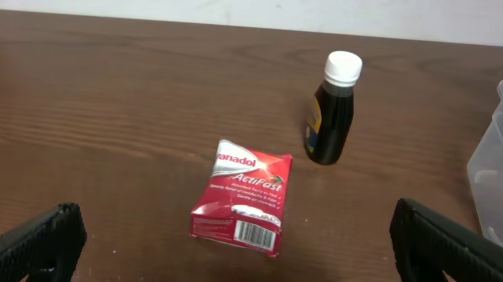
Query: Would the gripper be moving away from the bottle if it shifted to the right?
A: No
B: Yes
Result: A
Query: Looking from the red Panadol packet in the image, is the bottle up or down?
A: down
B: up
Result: B
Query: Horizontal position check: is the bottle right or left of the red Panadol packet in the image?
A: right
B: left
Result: A
